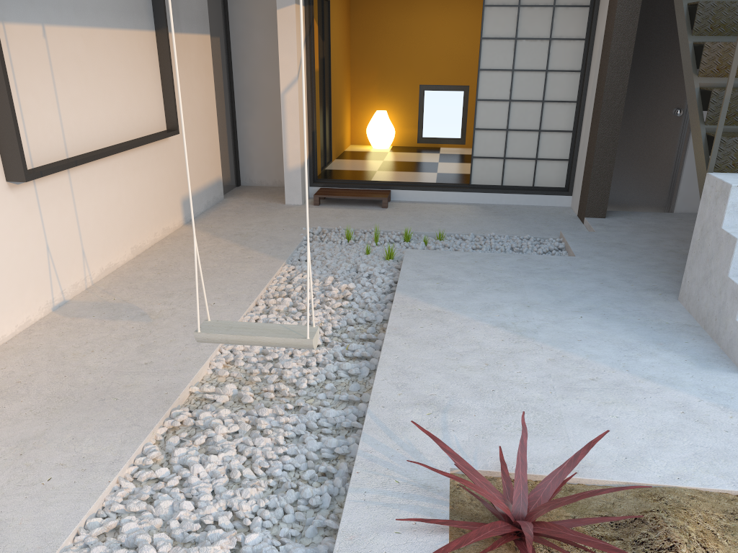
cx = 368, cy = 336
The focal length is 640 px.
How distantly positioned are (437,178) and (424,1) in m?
2.91

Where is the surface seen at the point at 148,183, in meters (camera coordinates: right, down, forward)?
(-1.62, -1.12, 4.67)

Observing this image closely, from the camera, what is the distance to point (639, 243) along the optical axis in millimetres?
4784

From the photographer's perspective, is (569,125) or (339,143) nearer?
(569,125)

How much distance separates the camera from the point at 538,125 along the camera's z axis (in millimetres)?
5959

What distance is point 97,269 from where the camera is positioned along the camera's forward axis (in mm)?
4052

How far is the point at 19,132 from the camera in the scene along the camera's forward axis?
10.1 feet

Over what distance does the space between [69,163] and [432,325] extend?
2180mm

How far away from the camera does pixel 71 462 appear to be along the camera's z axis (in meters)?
2.31

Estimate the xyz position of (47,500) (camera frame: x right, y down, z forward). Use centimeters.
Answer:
(-107, 54, 212)

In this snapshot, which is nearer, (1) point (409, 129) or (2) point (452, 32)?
(2) point (452, 32)

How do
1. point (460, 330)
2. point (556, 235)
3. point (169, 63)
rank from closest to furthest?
point (460, 330) < point (169, 63) < point (556, 235)

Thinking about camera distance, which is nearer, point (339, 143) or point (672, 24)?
point (672, 24)

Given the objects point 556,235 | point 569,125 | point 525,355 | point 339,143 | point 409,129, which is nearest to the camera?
point 525,355

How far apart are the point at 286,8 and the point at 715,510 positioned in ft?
16.6

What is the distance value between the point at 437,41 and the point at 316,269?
5.27 metres

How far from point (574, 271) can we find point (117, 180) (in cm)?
308

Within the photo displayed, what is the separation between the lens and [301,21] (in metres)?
1.99

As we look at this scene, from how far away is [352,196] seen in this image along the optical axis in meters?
5.98

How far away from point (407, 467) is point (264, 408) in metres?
0.75

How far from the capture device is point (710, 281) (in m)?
3.28

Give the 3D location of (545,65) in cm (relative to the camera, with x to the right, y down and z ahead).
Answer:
(160, -245, 574)

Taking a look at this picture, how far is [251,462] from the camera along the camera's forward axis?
241 centimetres
